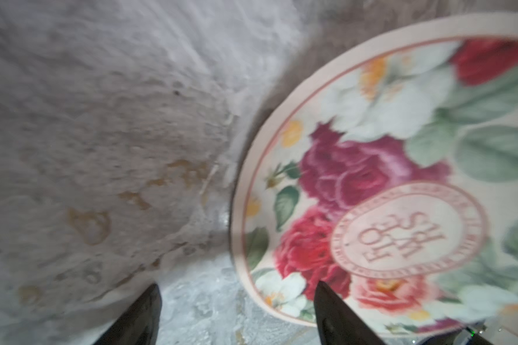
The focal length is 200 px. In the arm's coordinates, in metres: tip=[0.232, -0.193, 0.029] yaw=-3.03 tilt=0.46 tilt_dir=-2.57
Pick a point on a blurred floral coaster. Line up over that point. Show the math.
Blurred floral coaster: at (388, 188)
Where the gripper would land: (228, 268)
Gap right in the image ≈ 0.080 m
Gap up in the image ≈ 0.041 m
Image right, in the arm's axes = (cos(yaw), sin(yaw)) = (cos(-3.03), sin(-3.03)) = (-0.994, -0.111)
Image up, in the arm's axes = (-sin(yaw), cos(yaw)) = (0.111, -0.994)
Move = gap right * image right + gap up * image up = 0.080 * (-0.994, -0.111) + 0.041 * (0.111, -0.994) = (-0.075, -0.050) m
New position = tip + move = (0.232, -0.193) + (-0.075, -0.050) = (0.157, -0.243) m
Length of the move = sqrt((-0.075)^2 + (-0.050)^2) = 0.090 m
Lined up before moving (within 0.02 m)? 0.090 >= 0.02, so no
